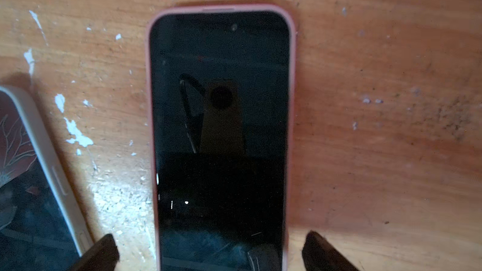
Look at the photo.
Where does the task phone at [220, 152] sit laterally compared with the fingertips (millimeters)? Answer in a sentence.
It comes to 6 millimeters right.
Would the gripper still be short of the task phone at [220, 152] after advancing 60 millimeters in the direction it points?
No.
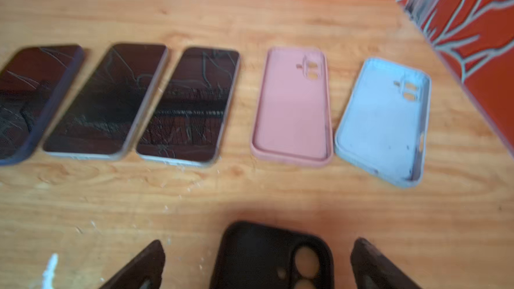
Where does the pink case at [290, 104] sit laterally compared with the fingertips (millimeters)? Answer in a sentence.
It comes to 36 millimeters right.
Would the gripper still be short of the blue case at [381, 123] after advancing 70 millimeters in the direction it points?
Yes.
